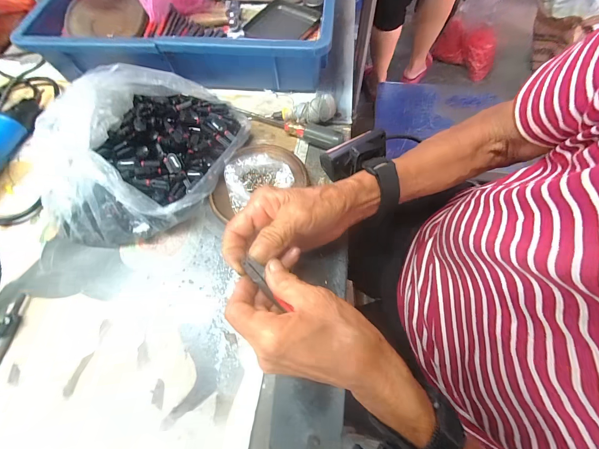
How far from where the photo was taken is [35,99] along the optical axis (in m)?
0.404

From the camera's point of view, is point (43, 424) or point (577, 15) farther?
point (577, 15)

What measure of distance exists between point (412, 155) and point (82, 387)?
0.388 meters

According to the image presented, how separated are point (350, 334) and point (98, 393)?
0.838ft

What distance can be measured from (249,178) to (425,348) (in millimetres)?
274

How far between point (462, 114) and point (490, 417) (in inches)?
40.74

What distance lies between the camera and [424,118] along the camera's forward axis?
3.344 ft

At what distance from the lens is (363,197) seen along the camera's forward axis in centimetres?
25.4

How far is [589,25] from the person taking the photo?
0.901 m

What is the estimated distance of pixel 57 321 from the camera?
0.942 feet

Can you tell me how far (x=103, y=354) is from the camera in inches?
10.71

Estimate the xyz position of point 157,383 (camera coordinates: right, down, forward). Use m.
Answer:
(-0.134, 0.150, 0.259)

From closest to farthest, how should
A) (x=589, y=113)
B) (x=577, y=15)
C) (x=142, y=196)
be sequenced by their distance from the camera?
(x=589, y=113) → (x=142, y=196) → (x=577, y=15)

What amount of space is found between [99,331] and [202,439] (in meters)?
0.150

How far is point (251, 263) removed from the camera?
21.9cm

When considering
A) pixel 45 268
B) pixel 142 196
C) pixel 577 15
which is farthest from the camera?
pixel 577 15

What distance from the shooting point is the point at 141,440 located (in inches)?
9.42

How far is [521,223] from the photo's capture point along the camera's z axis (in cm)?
21.4

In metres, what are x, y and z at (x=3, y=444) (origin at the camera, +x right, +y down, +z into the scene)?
(-0.262, 0.195, 0.244)

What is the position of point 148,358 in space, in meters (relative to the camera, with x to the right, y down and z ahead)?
(-0.147, 0.130, 0.269)

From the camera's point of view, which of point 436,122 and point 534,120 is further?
point 436,122

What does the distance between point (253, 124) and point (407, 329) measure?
332 mm

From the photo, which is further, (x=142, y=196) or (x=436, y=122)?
(x=436, y=122)
